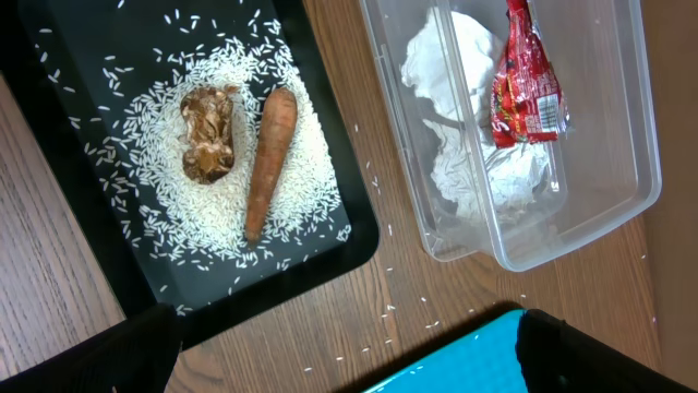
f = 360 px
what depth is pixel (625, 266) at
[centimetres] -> 46.1 cm.
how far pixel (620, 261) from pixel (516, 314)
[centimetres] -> 18.5 cm.
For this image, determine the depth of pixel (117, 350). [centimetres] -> 7.0 cm.
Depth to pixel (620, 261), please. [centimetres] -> 45.6 cm.
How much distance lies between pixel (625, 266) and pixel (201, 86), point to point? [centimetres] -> 54.2 cm.
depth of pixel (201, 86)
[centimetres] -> 26.8 cm.
